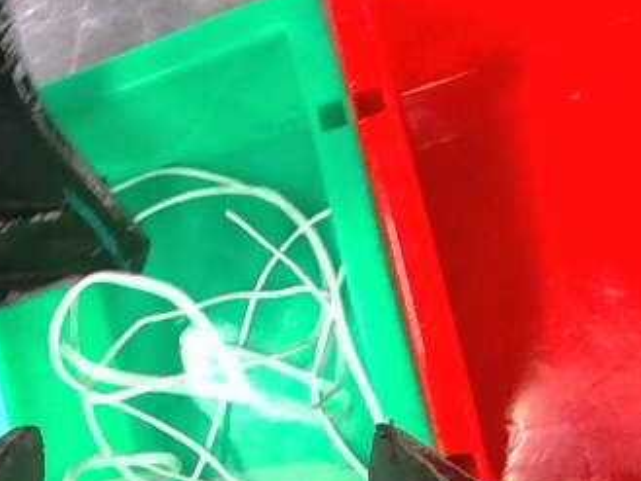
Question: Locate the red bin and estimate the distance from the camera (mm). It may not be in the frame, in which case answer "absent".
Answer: [608, 178], 233 millimetres

